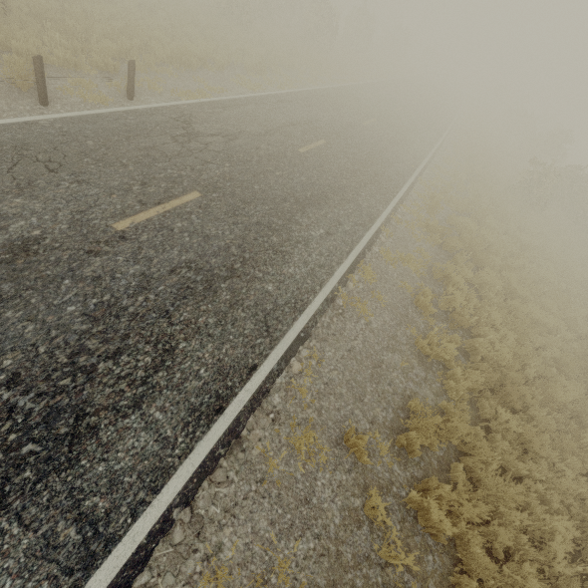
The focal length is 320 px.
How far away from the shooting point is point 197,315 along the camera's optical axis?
5.20m

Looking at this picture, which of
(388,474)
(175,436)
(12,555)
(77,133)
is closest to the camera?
(12,555)

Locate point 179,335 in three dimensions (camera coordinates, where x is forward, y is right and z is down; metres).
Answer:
(4.84, -1.76, 0.64)

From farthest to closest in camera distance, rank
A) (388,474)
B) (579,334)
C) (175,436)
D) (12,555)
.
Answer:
(579,334) → (388,474) → (175,436) → (12,555)

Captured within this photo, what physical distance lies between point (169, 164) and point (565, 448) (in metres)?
10.9

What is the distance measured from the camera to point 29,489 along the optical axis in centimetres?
310

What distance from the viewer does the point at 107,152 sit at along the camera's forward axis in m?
6.90

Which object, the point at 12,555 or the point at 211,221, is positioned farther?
the point at 211,221

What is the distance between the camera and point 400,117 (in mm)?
21068

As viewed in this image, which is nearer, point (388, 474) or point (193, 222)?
point (388, 474)

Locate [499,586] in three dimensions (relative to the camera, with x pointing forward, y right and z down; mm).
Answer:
(4755, 3037, 4331)

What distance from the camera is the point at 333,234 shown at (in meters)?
8.60

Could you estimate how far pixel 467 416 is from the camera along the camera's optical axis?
661 centimetres

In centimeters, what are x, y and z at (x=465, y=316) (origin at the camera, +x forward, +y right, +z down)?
(859, 455, 60)

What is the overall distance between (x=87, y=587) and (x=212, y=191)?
22.6 ft

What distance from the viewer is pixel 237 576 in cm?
352

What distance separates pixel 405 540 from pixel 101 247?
6.44 meters

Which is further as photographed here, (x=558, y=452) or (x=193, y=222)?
(x=558, y=452)

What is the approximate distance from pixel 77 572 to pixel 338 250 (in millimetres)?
7238

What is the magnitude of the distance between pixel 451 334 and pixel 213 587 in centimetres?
725

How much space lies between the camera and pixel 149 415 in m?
3.99

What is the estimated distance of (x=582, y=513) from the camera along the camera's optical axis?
5.82 metres

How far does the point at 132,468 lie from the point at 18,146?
642 cm
